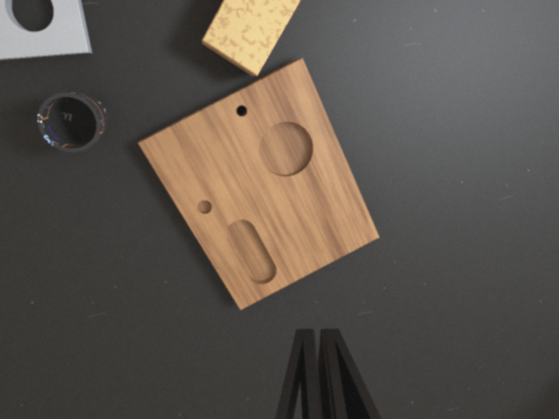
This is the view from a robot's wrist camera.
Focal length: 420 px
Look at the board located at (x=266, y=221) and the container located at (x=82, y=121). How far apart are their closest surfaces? 23 mm
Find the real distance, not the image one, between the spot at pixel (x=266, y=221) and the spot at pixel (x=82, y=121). 152 mm
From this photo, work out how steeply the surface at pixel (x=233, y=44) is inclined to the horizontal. 0°
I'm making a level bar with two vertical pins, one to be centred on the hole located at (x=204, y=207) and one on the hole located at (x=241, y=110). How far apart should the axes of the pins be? 77 mm
